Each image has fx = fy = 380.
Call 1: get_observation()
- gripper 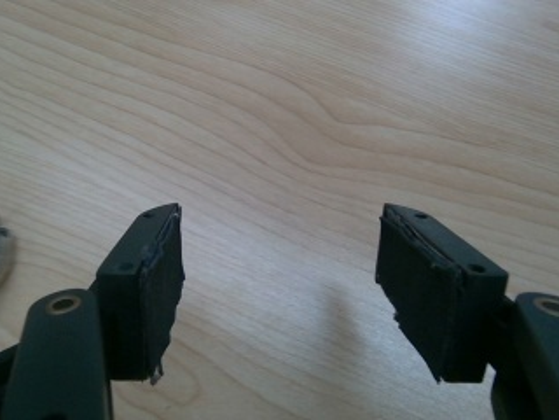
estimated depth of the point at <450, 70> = 18 cm.
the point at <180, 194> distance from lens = 14 cm.
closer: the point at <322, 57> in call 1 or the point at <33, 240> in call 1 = The point at <33, 240> in call 1.
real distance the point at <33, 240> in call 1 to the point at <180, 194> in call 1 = 6 cm.
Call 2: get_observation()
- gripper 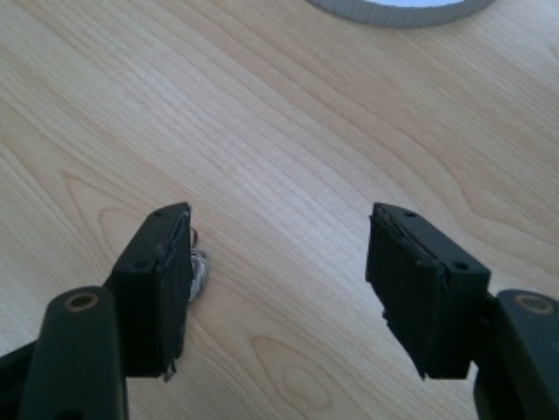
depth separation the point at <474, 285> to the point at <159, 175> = 12 cm.
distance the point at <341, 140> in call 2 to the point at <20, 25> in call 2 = 20 cm.
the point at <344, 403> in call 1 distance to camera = 12 cm.
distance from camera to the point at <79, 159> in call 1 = 15 cm.
